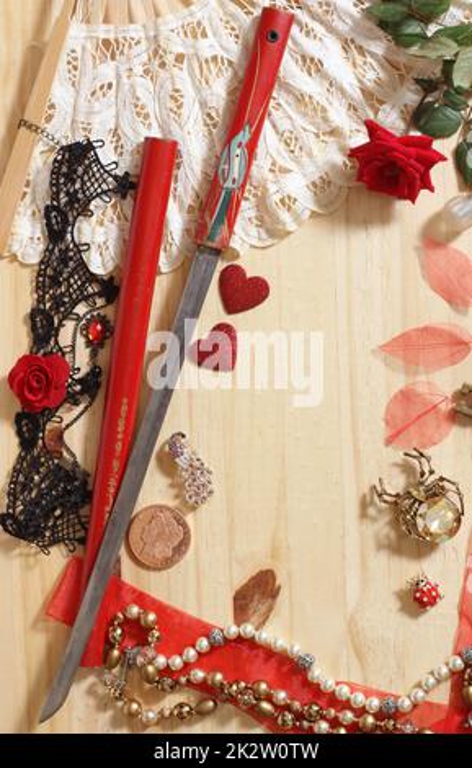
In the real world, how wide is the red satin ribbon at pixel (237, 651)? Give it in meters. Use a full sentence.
From the image, the width of the red satin ribbon at pixel (237, 651) is estimated at 0.043m.
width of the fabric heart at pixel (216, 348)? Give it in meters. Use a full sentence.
To grasp the fabric heart at pixel (216, 348), the gripper must open about 0.031m.
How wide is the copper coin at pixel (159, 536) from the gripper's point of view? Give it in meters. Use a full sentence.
The copper coin at pixel (159, 536) is approximately 0.039m in width.
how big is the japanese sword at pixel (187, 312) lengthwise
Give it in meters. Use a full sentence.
The physical length of the japanese sword at pixel (187, 312) comes to roughly 0.441m.
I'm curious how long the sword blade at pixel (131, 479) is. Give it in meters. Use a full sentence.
Physically, the sword blade at pixel (131, 479) is about 0.294m in length.
